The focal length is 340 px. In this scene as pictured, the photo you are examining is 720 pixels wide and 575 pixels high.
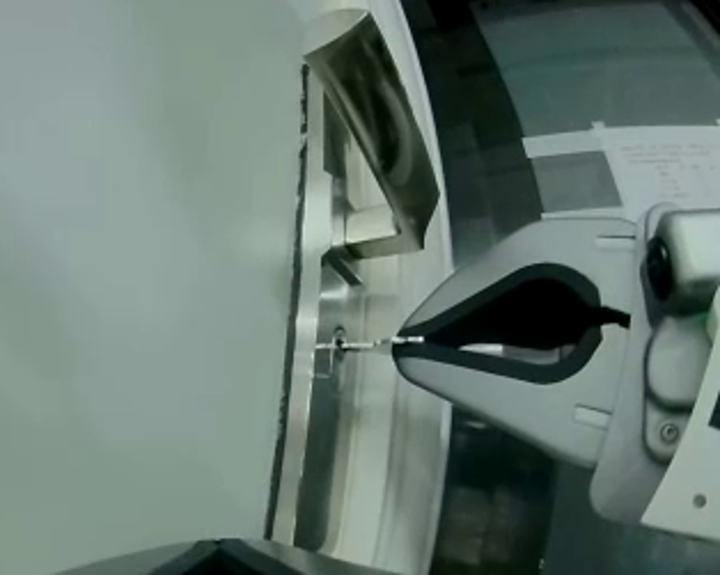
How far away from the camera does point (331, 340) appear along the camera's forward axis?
0.189 metres

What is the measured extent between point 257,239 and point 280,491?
12.1 cm

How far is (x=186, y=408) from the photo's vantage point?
100 mm

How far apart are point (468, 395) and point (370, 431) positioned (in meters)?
0.095

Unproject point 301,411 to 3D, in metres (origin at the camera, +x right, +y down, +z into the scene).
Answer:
(-0.026, 0.059, 0.159)

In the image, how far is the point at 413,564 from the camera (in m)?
0.235

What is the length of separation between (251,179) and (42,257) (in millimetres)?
109

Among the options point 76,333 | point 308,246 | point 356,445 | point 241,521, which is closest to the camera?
point 76,333

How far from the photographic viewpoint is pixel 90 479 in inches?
2.41

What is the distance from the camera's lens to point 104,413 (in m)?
0.070

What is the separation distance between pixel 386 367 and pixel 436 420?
8.6 centimetres

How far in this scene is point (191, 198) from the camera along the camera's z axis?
11.9cm

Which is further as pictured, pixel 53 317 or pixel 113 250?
pixel 113 250

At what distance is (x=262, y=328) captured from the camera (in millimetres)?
150

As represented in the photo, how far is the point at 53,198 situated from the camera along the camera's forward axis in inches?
2.65

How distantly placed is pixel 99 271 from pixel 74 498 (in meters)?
0.064

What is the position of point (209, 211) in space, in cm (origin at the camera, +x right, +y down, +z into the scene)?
(-5.6, -3.2, 12.8)

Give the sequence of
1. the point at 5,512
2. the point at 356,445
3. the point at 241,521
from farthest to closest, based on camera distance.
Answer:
the point at 356,445, the point at 241,521, the point at 5,512

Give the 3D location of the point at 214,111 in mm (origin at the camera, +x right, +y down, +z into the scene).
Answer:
(-57, -80, 141)

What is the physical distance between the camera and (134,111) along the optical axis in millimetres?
98

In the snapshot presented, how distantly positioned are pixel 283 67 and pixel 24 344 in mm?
225

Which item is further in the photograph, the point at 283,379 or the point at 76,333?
the point at 283,379

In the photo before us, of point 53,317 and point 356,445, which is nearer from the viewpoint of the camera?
point 53,317
